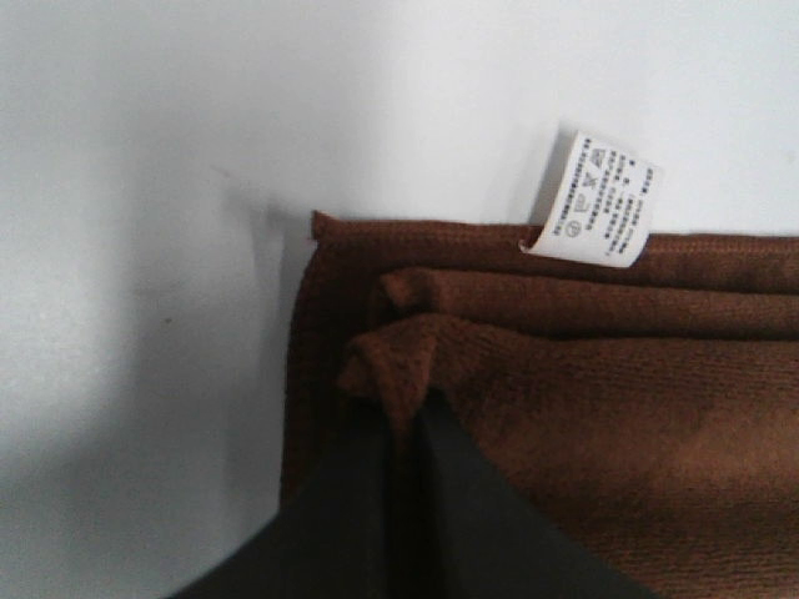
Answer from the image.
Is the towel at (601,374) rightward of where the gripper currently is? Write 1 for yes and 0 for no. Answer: 1
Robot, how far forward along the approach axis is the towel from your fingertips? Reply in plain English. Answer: Only counting the approach direction, the towel is forward of the fingertip plane by 1.1 cm.
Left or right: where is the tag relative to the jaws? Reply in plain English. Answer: The tag lies to the gripper's right.
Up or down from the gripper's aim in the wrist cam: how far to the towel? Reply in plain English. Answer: Measured in the wrist cam image, the towel's vertical distance from the end effector's aim line is 0.7 cm up.
